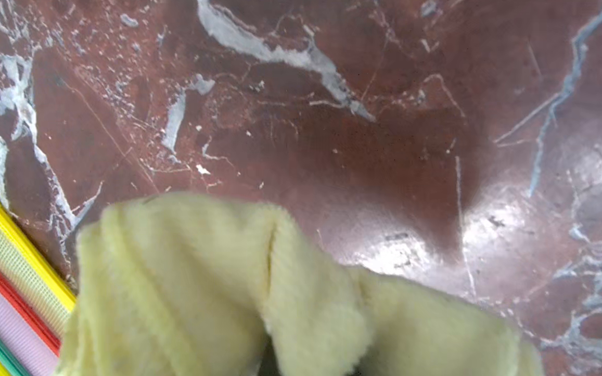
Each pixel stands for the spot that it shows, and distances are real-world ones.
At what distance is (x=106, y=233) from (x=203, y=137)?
9.2cm

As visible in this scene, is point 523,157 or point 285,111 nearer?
point 523,157

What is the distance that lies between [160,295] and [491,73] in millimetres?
120

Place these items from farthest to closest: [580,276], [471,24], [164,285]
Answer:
1. [580,276]
2. [471,24]
3. [164,285]

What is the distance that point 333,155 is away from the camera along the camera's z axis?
153 millimetres

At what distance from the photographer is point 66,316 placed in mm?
296

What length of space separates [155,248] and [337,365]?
4.9 centimetres

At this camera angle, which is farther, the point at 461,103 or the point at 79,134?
the point at 79,134

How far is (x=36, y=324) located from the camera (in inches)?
12.81

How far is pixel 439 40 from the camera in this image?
118mm

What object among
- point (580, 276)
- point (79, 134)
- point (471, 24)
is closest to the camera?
point (471, 24)

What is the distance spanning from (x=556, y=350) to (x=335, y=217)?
4.13 inches

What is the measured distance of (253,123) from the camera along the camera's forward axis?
160 mm

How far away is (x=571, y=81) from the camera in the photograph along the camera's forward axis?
0.361ft

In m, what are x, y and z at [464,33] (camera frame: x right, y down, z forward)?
(0.056, -0.050, 0.115)

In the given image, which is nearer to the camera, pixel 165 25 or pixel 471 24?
pixel 471 24

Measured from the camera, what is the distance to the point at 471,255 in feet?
0.49

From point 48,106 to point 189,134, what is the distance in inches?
4.01

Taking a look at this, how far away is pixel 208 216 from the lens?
3.53 inches

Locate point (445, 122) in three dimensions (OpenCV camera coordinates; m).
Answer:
(0.055, -0.024, 0.130)

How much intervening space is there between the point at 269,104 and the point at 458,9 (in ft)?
0.27

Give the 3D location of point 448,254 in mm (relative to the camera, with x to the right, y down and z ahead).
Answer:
(63, 26, 153)

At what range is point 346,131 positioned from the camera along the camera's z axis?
0.15 metres
